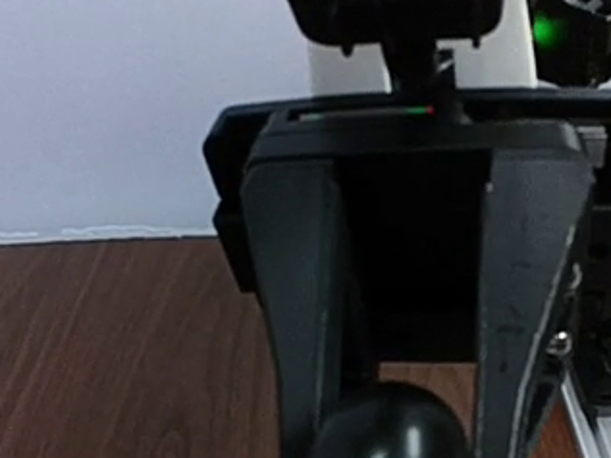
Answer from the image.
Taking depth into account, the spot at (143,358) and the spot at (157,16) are three hundred twenty-six millimetres apart.
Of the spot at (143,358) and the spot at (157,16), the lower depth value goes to the spot at (143,358).
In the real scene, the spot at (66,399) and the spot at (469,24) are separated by four hundred forty millimetres, point to point.
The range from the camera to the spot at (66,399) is four hundred fifty-five millimetres.
